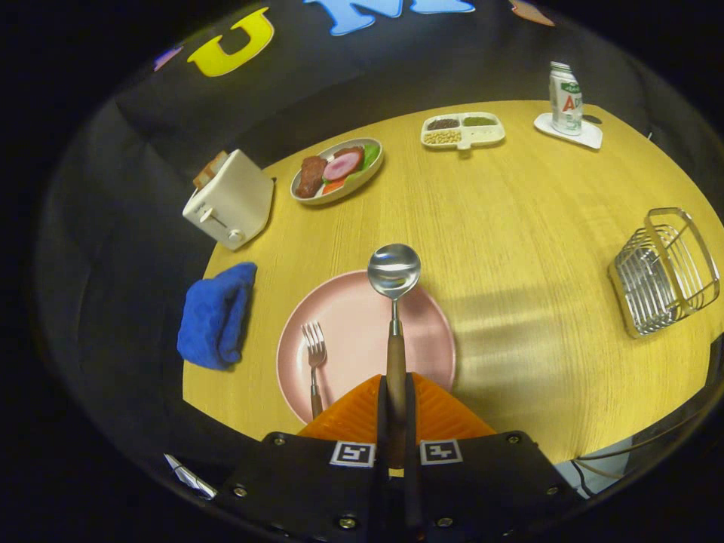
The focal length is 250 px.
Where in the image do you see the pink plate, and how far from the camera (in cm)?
(362, 332), 23.3 cm

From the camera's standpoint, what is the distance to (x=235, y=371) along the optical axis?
0.961ft

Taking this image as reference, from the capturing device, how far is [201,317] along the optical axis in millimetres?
286

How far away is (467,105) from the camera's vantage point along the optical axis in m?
0.43

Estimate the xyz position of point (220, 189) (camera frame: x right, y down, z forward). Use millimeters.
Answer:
(-237, -153, 338)

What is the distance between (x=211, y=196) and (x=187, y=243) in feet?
1.15

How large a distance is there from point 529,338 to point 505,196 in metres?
0.20

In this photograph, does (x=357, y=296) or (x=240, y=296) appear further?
(x=240, y=296)

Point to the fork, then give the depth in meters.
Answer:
[314, 362], 0.232 meters

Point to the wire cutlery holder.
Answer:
(664, 271)

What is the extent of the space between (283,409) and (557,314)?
30.1 cm

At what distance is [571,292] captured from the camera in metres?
0.16

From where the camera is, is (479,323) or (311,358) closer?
(479,323)

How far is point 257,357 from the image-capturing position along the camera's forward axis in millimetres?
285

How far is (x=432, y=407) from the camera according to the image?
9.3cm

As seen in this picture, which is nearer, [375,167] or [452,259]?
[452,259]

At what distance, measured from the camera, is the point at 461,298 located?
0.697 ft

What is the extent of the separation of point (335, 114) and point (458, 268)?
0.55 meters

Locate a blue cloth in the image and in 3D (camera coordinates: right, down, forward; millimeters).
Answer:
[215,315], at (-198, 63, 284)

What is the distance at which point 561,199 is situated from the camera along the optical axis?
0.22m

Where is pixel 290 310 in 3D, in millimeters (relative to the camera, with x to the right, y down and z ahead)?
(-91, 55, 301)

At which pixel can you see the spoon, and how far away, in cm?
(394, 280), 16.5 cm

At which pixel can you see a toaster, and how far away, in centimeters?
(230, 200), 35.9 centimeters
